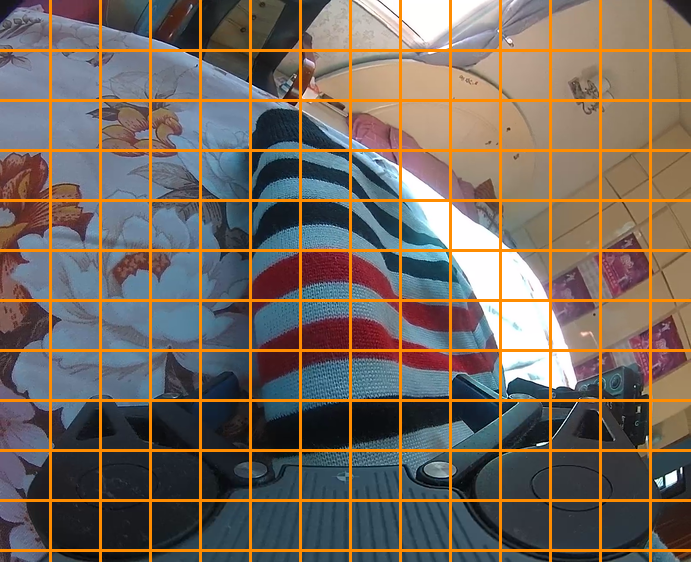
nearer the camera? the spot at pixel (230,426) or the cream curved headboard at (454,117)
The spot at pixel (230,426).

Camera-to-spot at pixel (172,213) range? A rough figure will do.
16 cm.

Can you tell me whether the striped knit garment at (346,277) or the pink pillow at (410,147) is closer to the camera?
The striped knit garment.

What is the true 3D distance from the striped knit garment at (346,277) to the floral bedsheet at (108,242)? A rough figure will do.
12 cm.

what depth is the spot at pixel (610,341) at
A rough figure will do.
195 cm.

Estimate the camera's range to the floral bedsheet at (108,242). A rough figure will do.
13 cm.

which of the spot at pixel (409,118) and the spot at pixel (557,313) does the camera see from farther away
The spot at pixel (557,313).

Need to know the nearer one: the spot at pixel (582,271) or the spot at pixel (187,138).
The spot at pixel (187,138).

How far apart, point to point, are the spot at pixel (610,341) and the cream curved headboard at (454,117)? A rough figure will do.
209 cm.

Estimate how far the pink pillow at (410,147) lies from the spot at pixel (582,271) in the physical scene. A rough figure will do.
183 cm.

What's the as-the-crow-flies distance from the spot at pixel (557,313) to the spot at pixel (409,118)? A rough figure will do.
199 cm.

